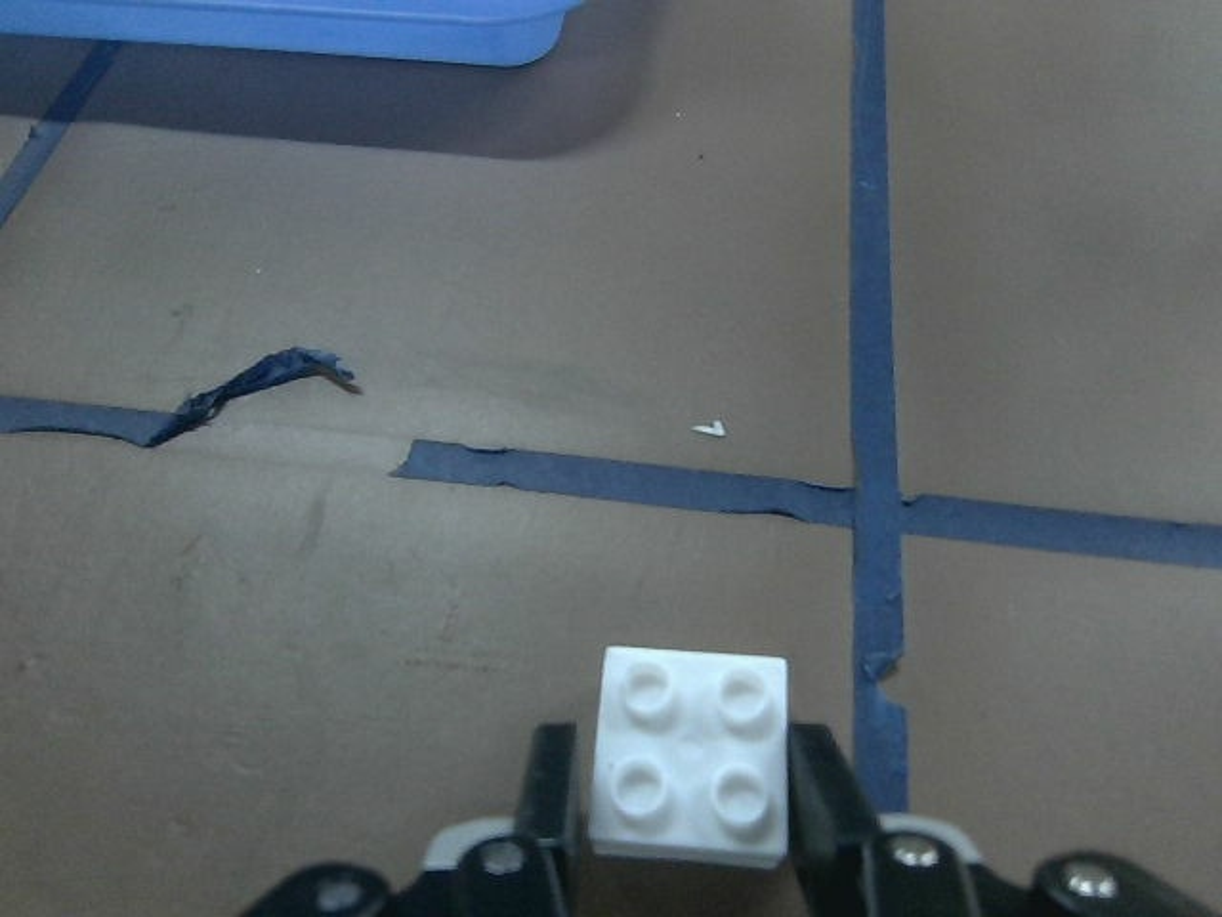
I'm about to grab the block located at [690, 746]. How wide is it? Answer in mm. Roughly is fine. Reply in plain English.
It measures about 30 mm.

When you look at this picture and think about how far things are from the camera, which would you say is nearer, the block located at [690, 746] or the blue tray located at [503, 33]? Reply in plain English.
The block is closer to the camera.

